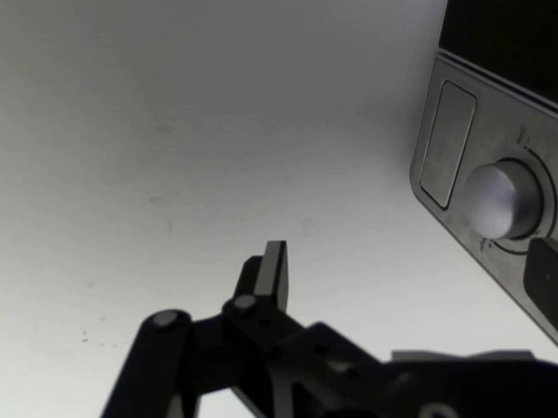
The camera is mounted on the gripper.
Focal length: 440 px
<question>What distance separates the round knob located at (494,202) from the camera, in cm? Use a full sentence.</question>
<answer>The round knob located at (494,202) lies at roughly 16.3 cm from the camera.</answer>
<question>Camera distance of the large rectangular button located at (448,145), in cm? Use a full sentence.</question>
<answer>The camera sees the large rectangular button located at (448,145) at a depth of 20.5 cm.</answer>
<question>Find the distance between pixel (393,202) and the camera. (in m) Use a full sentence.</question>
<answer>Pixel (393,202) has a depth from the camera of 0.269 m.</answer>
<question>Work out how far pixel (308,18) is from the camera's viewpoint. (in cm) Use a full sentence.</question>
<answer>Relative to the camera, pixel (308,18) sits at a depth of 19.6 cm.</answer>
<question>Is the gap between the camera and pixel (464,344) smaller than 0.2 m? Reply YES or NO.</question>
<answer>NO</answer>
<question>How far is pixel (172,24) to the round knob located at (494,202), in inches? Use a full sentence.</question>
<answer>The segment joining pixel (172,24) and the round knob located at (494,202) has a length of 5.9 in.</answer>
